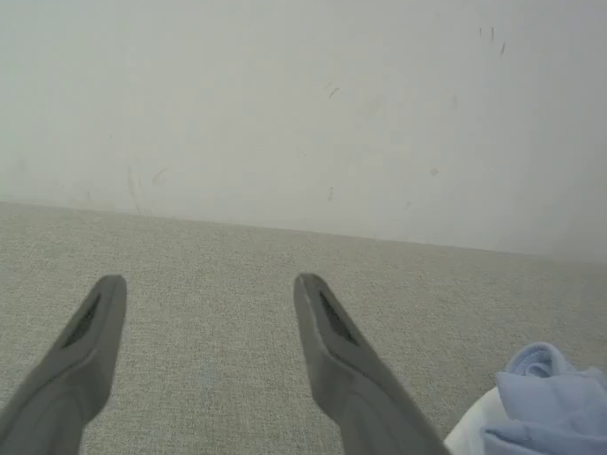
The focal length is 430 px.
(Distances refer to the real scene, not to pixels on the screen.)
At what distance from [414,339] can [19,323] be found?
258 mm

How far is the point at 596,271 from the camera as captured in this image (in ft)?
1.579

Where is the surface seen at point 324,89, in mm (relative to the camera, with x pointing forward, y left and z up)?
(525, -23, 163)

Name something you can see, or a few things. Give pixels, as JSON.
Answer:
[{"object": "garment", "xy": [572, 429]}]

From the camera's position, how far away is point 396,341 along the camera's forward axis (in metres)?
0.306

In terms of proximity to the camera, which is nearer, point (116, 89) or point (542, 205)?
point (116, 89)

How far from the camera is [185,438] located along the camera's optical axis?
0.671 ft

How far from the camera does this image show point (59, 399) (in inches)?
2.54

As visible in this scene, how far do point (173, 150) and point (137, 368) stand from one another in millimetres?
364

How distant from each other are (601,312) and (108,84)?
1.763 ft

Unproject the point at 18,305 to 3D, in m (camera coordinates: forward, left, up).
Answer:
(0.258, 0.186, -0.052)

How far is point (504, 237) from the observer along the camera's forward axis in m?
0.674

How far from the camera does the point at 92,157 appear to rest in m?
0.533

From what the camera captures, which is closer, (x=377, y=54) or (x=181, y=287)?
(x=181, y=287)

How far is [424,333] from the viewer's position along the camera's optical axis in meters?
0.321

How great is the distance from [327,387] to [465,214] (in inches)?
23.77

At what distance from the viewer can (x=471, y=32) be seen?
513mm

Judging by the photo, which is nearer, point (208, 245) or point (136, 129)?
point (208, 245)
